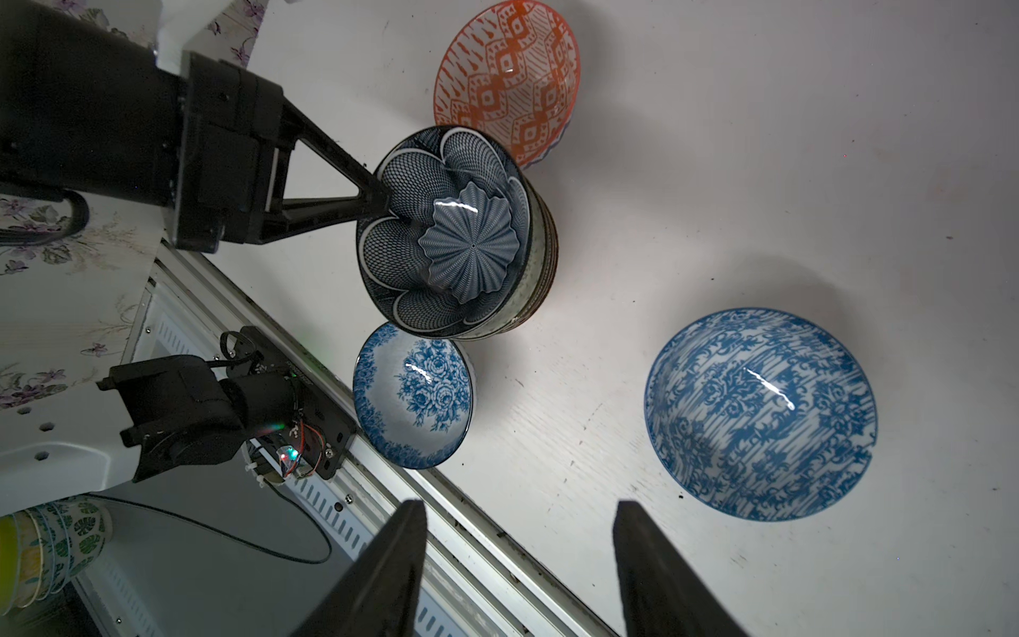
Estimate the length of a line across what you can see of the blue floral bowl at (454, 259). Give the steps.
True size ≈ 11.4 cm
Opposite edges: (368, 292), (529, 187)
Size in pixels = √((529 - 368)² + (292 - 187)²) = 192 px
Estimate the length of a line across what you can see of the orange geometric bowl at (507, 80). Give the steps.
True size ≈ 10.6 cm
Opposite edges: (450, 44), (573, 106)
Size in pixels = √((573 - 450)² + (106 - 44)²) = 138 px
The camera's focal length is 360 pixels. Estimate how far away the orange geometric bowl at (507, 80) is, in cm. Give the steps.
Distance = focal length · true size / size in pixels = 360 · 10.6 / 138 = 27.7 cm
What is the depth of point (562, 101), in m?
0.28
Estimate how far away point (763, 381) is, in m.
0.25
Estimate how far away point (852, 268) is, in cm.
23.8
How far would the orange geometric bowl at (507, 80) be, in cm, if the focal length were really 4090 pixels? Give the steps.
Distance = focal length · true size / size in pixels = 4090 · 10.6 / 138 = 314.2 cm
